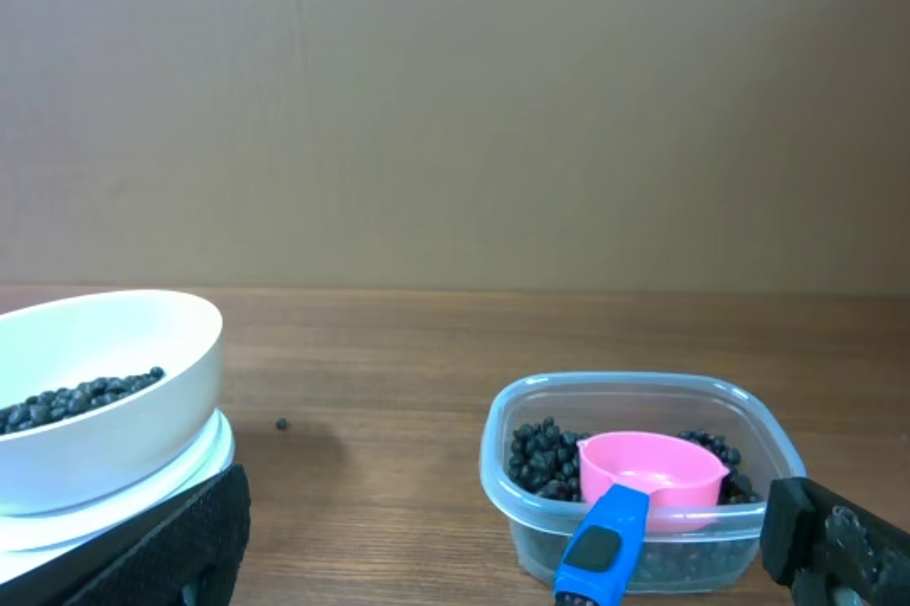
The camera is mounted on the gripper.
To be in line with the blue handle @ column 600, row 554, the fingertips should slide 30 mm to the right.
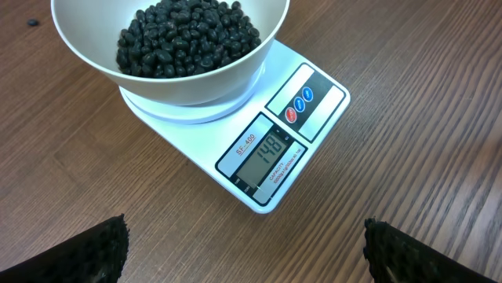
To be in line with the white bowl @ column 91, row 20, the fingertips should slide 130 mm to the left.
